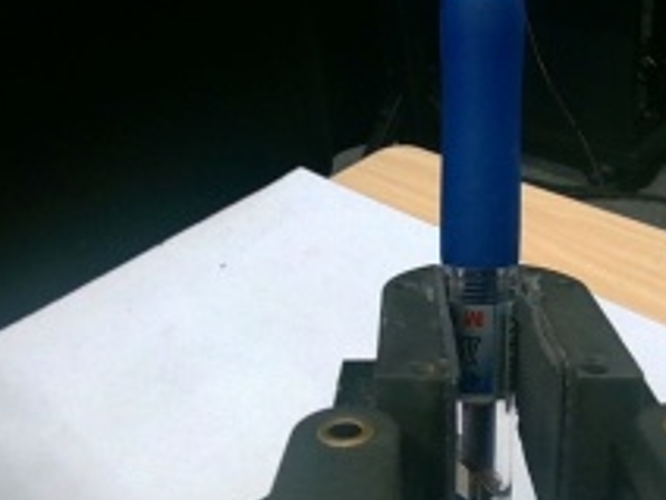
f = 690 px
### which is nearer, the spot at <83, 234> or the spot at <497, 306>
The spot at <497, 306> is closer to the camera.

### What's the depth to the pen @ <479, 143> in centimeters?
The camera is 9.2 cm from the pen @ <479, 143>.

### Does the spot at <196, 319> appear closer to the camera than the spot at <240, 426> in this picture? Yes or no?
No.

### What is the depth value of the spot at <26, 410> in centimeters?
36.6 cm or so.

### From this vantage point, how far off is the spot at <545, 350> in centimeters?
The depth is 8.0 cm.

